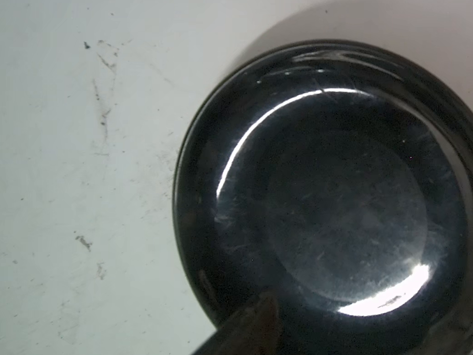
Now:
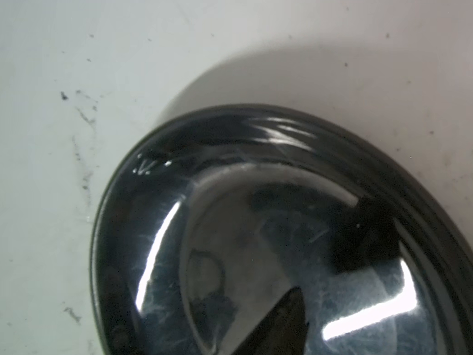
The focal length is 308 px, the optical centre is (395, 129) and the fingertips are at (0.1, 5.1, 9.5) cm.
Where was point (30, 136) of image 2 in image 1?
[50, 82]
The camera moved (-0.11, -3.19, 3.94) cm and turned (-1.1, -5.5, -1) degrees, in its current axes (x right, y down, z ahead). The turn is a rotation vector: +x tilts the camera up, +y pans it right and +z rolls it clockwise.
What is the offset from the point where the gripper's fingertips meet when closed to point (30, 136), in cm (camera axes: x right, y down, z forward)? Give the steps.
Match in image 1: (50, 82)
Lens distortion: small
Without the rotation = (50, 82) rotated by (1.1, 5.5, 1) degrees = (110, 75)
Disparity in x = 110 − 30 = 80 px
Pixels from centre = 110 − 395 = -285 px
Depth = (focal length × move right − pixels from centre × move ahead) / disparity = (308 × (-0.11) − (-285) × 3.94) / 80 = (-33.88 − (-1122.9)) / 80 = 1089.02 / 80 = 13.6 cm
Right of the camera = (x − centre x) × depth / focal length = (30 − 395) × 13.6 / 308 = -16.1 cm
Down from the camera = (y − centre y) × depth / focal length = (136 − 129) × 13.6 / 308 = 0.3 cm
From the fingertips = (right, down, depth) − fingertips = (-16.1, 0.3, 13.6) − (0.1, 5.1, 9.5) = (-16.2, -4.8, 4.1) cm
Between the fingers? no
